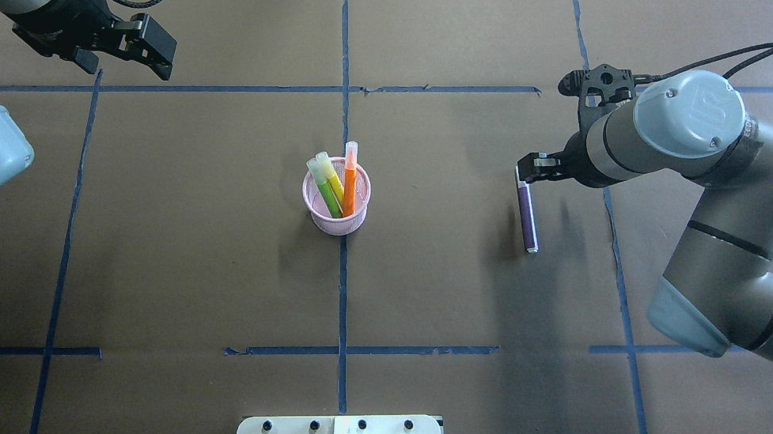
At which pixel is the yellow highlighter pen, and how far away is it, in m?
(329, 169), 0.750 m
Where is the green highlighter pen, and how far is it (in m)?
(314, 167), 0.735 m
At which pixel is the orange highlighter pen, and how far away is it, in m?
(350, 164), 0.741 m
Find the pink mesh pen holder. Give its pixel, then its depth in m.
(352, 225), 0.803 m
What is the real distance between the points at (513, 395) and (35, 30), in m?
0.699
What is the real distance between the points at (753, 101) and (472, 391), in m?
0.650
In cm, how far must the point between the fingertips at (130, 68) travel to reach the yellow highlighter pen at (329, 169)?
27.8
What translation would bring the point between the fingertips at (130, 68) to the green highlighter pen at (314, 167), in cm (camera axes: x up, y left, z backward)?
-11.7, -20.4, -9.8
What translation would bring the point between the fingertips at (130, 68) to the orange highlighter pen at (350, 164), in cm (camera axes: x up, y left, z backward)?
-11.3, -25.2, -10.4
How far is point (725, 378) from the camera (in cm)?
74.9
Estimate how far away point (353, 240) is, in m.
0.810
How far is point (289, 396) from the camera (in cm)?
73.5
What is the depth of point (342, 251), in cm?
80.3
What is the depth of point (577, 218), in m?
0.826
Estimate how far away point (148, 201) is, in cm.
82.6
